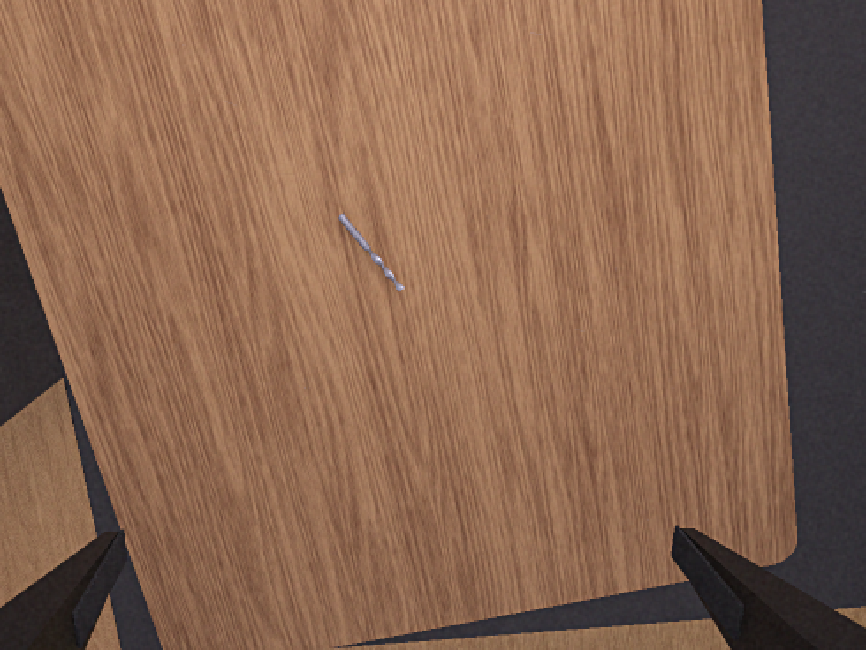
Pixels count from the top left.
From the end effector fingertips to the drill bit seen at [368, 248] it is 242 mm.
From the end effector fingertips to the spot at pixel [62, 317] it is 303 mm.
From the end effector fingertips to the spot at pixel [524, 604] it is 337 mm.
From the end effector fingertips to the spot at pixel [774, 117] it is 333 mm.
